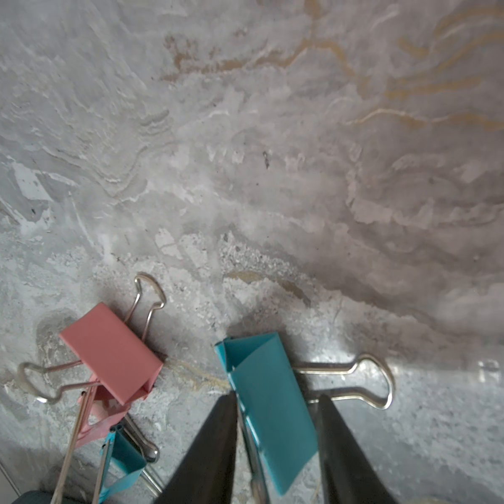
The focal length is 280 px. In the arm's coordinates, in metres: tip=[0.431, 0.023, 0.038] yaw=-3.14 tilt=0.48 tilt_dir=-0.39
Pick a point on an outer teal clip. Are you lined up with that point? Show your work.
Outer teal clip: pixel (269, 419)
Where the gripper would land: (299, 373)
Error right in the image ≈ -0.006 m
Error up in the image ≈ -0.011 m
Image right, in the arm's axes = (cos(yaw), sin(yaw)) = (cos(-3.14), sin(-3.14)) = (-1.000, -0.002)
Image up, in the arm's axes = (-sin(yaw), cos(yaw)) = (0.002, -1.000)
Move = error right × image right + error up × image up = -0.006 × (-1.000, -0.002) + (-0.011) × (0.002, -1.000) = (0.006, 0.011) m
Goal = tip + move = (0.431, 0.023) + (0.006, 0.011) = (0.437, 0.034) m
Distance to move = √(0.006² + 0.011²) = 0.013 m
Lined up (within 0.02 m)? 0.013 < 0.02, so yes
